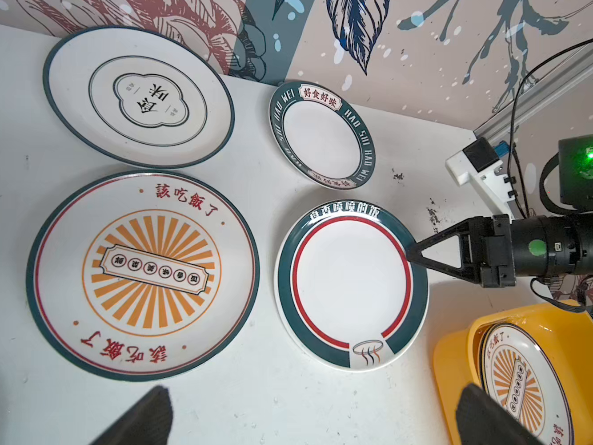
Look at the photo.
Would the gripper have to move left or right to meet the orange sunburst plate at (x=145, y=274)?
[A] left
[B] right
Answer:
A
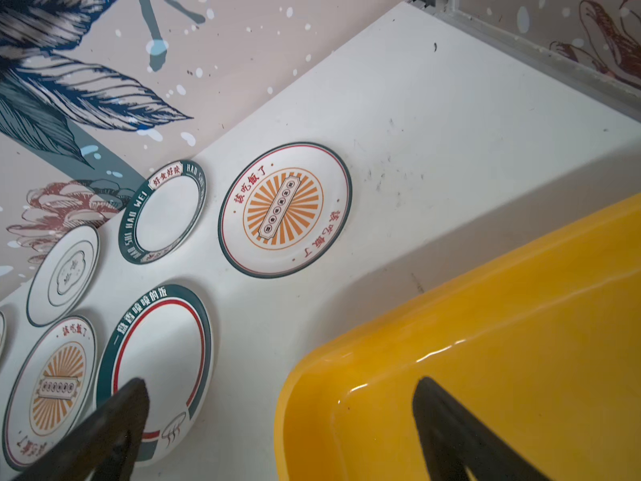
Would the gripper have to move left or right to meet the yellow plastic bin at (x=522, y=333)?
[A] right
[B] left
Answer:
A
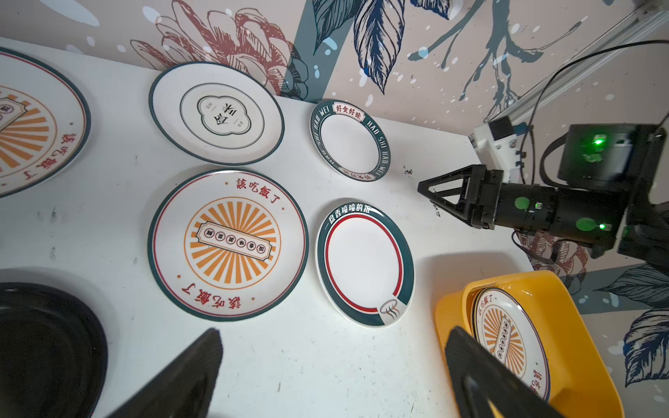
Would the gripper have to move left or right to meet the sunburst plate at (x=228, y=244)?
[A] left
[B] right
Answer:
A
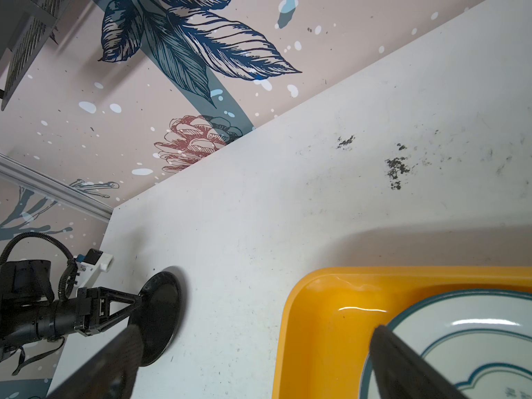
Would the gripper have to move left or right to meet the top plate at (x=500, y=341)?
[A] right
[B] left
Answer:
A
